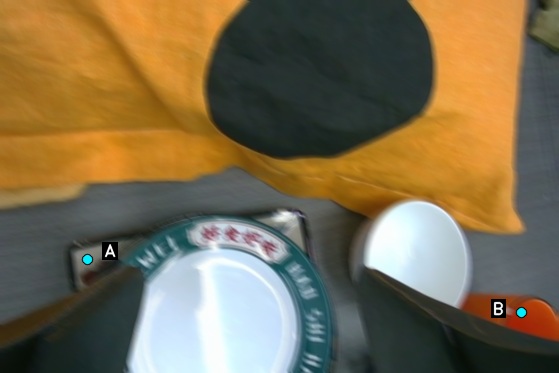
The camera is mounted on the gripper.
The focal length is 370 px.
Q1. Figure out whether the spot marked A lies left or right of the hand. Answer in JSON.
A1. {"result": "left"}

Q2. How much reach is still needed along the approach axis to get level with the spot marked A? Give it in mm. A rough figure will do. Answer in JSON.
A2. {"result_mm": 88}

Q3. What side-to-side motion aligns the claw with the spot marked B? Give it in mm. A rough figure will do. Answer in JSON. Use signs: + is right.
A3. {"right_mm": 256}

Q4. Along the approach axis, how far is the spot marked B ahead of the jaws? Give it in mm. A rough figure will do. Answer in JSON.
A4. {"result_mm": 79}

